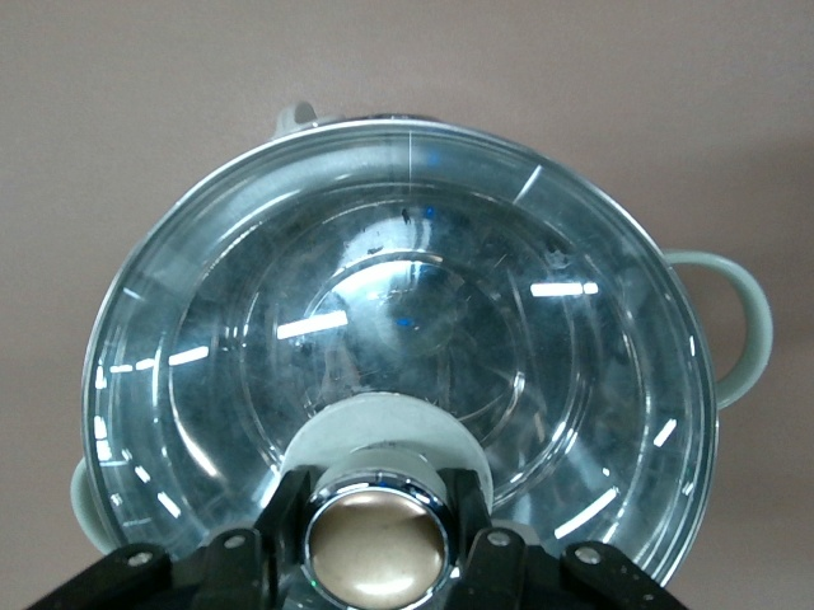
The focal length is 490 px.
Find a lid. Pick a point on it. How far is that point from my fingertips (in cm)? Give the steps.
Where the fingertips would meet: pixel (380, 496), depth ≈ 16.4 cm
Lid: pixel (422, 259), depth ≈ 21.8 cm
Forward = object depth − fingertip depth = 21.8 − 16.4 = 5.4 cm
Right of the fingertips ≈ 1.6 cm
Down from the fingertips ≈ -8.5 cm
Distance = √(forward² + right² + down²) = √(5.4² + 1.6² + (-8.5)²) = 10.2 cm
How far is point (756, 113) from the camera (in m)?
0.28
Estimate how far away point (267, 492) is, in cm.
22.5
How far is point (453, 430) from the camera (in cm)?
16.4
